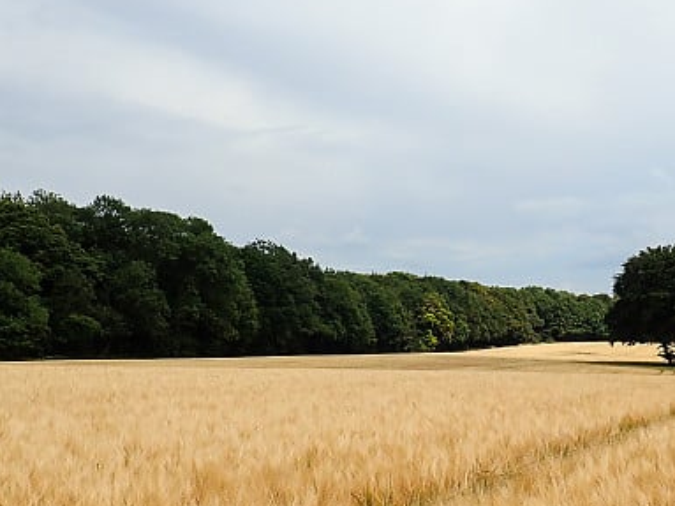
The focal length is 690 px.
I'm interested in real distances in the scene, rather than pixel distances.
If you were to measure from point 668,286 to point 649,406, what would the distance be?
38.1m

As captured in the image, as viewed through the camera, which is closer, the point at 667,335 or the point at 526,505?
the point at 526,505

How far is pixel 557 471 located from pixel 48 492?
11.5 ft

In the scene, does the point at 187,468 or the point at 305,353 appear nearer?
the point at 187,468

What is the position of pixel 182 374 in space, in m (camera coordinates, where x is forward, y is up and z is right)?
(27.01, -4.51, -5.41)

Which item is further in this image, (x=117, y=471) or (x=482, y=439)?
(x=482, y=439)

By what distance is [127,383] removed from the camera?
1976 cm

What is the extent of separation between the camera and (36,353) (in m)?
56.1

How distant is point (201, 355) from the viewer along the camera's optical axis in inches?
2582

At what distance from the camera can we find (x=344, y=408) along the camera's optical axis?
11.4m

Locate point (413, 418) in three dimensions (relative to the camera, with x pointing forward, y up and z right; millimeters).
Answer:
(9458, -2293, 1084)

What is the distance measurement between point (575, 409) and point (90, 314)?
5346cm

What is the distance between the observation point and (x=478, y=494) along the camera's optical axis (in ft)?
15.0

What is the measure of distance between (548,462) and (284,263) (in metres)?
74.0

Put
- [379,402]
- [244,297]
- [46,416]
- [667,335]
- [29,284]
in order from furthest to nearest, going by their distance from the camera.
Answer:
[244,297], [29,284], [667,335], [379,402], [46,416]

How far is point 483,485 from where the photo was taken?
530cm

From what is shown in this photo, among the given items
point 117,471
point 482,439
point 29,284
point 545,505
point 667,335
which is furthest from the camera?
point 29,284

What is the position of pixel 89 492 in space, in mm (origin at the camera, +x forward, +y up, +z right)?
(4443, -1419, -1407)

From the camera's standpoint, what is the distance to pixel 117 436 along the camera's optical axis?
765 centimetres

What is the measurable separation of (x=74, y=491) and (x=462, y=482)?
8.84 ft

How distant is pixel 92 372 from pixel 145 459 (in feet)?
73.7

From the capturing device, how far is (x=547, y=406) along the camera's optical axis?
12.3 meters

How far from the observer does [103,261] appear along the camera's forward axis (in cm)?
6399
